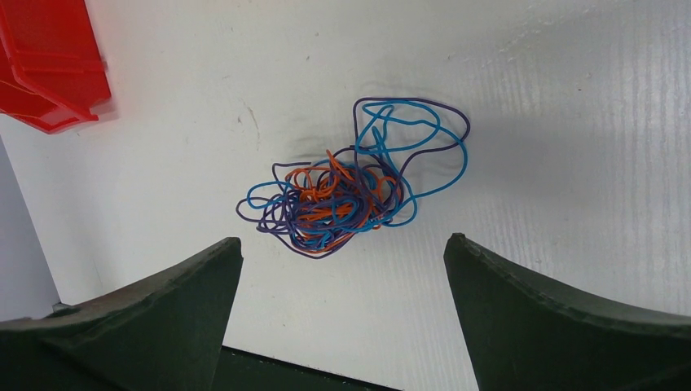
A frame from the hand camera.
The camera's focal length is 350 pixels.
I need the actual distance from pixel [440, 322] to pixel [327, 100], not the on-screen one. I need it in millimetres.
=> 174
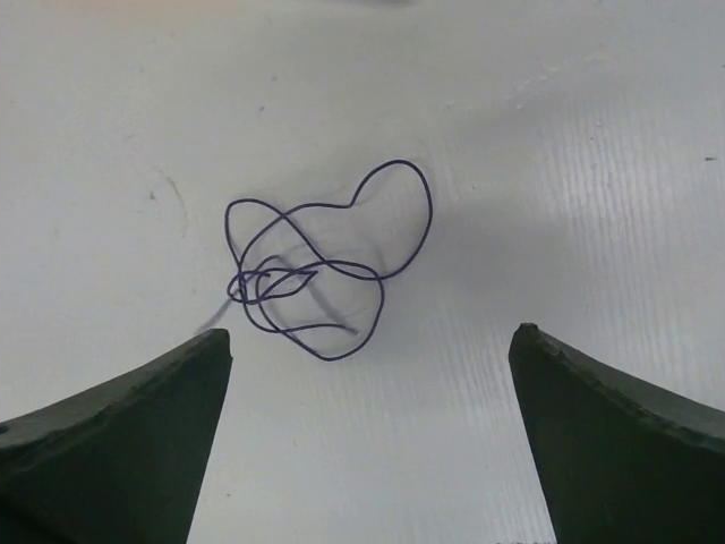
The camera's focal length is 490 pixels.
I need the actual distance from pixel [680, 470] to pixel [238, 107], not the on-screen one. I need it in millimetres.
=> 256
